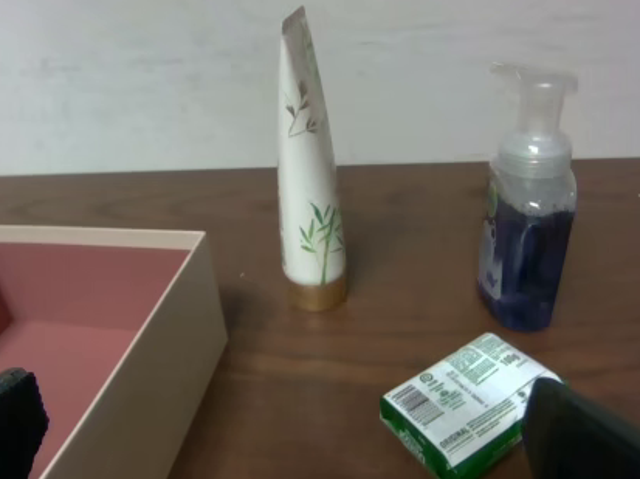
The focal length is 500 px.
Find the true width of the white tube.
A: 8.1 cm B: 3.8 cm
B
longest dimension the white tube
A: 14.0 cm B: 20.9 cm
B
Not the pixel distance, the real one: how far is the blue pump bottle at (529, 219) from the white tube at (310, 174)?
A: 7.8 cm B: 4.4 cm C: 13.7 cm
C
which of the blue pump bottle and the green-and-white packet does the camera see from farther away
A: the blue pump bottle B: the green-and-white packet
A
